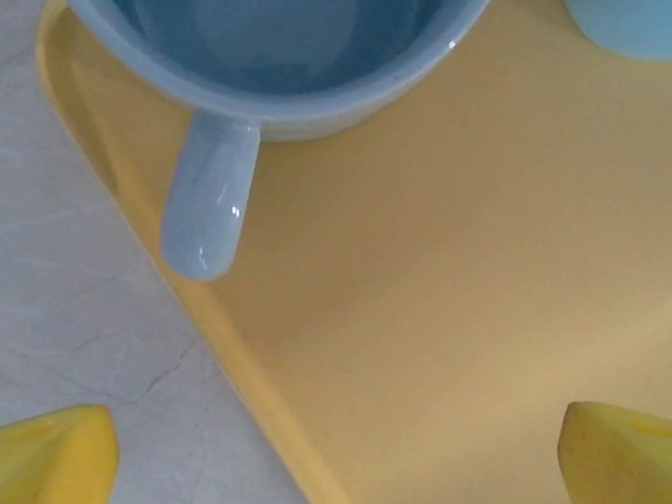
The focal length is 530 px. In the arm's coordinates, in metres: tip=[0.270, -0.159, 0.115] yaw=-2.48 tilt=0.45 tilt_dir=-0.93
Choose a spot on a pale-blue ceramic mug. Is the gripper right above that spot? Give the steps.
Pale-blue ceramic mug: pixel (275, 0)
Where the gripper would land: (333, 333)
Error right in the picture ≈ -0.018 m
Error up in the picture ≈ 0.113 m
Picture right, in the arm's axes = (cos(yaw), sin(yaw)) = (cos(-2.48), sin(-2.48)) = (-0.789, -0.614)
Picture up, in the arm's axes = (-sin(yaw), cos(yaw)) = (0.614, -0.789)
Move = error right × picture right + error up × picture up = -0.018 × (-0.789, -0.614) + 0.113 × (0.614, -0.789) = (0.084, -0.078) m
Target = tip + move = (0.270, -0.159) + (0.084, -0.078) = (0.354, -0.237) m
Length of the move = √(0.084² + (-0.078)²) = 0.115 m
Lined up (within 0.02 m)? 0.115 ≥ 0.02, so no
